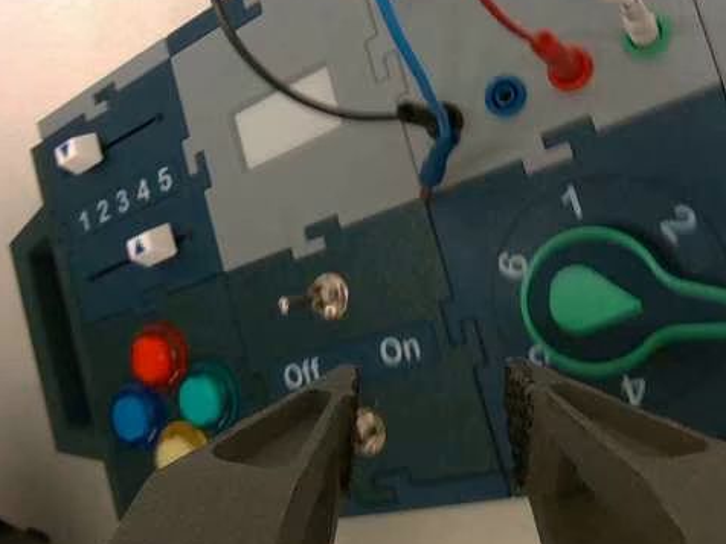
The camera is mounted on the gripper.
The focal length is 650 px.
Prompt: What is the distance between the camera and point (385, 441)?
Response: 24.4 centimetres

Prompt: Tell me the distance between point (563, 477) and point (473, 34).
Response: 15.8 centimetres

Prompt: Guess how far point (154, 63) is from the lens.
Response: 29.5 centimetres

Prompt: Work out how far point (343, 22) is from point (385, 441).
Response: 15.9 centimetres

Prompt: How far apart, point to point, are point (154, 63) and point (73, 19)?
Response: 21.0 centimetres

